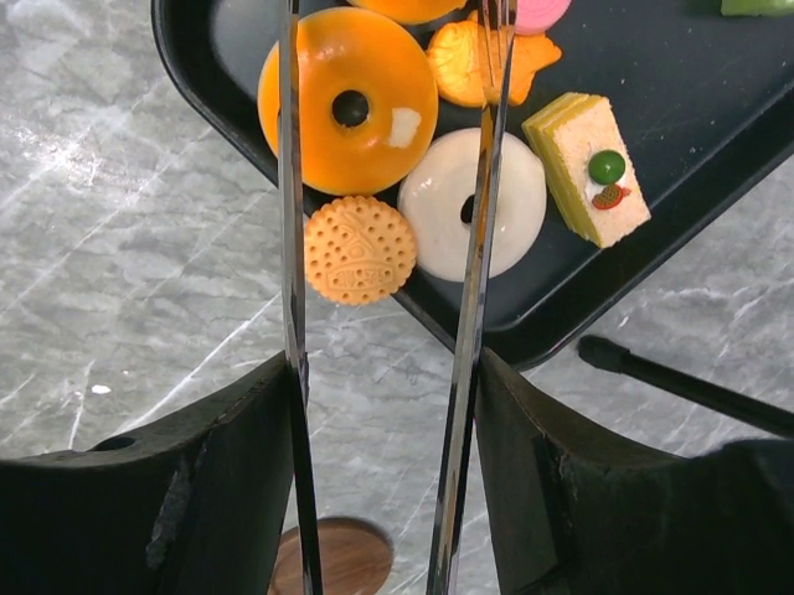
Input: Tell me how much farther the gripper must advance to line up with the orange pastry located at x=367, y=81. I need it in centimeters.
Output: 9.3 centimeters.
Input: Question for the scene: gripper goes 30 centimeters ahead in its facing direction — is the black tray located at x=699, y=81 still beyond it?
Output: No.
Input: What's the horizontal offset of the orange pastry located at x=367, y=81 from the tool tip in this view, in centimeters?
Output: 1.0 centimeters to the left.
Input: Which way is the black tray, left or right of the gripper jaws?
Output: Right.
